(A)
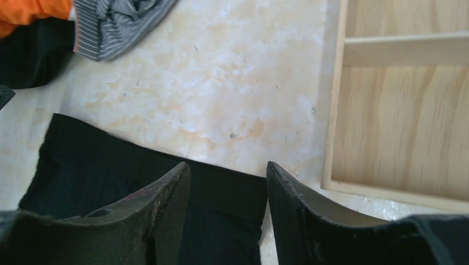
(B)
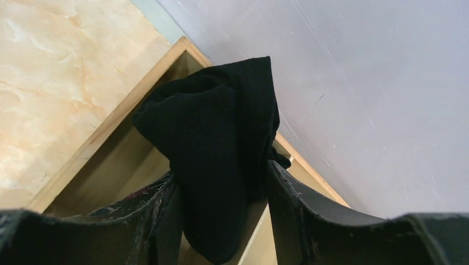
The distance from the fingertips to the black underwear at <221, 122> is 4.1 centimetres.
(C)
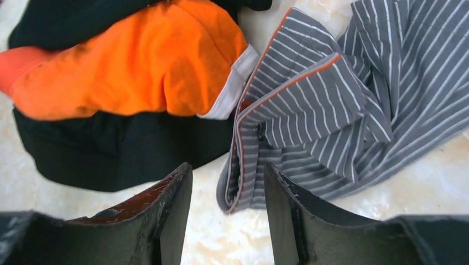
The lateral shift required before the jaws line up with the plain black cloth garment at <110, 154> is 11.1 centimetres left.
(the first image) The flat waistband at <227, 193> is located 10.2 centimetres from the end effector's fingertips.
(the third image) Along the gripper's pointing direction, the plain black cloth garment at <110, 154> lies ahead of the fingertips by 4.8 centimetres.
